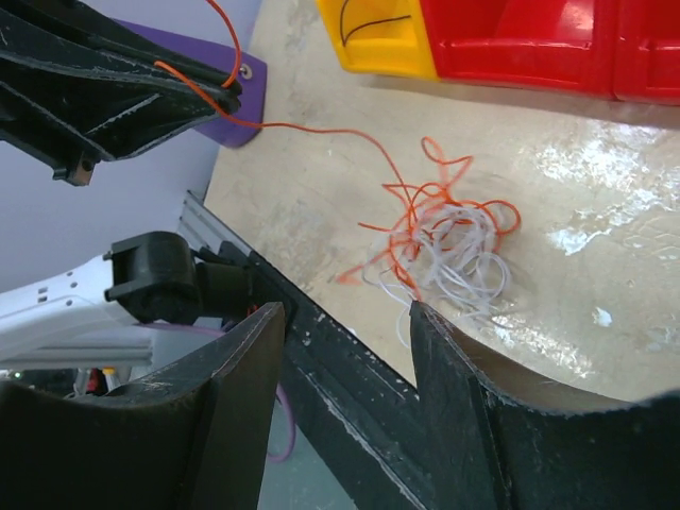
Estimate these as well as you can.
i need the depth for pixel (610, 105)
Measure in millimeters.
Roughly 236 millimeters.

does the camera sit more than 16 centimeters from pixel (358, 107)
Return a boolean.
True

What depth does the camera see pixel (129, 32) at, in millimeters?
Roughly 195 millimeters.

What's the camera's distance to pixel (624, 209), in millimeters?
Roughly 225 millimeters.

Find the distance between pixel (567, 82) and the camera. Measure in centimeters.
Roughly 22.5 centimeters.

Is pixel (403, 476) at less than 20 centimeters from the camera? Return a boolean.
False

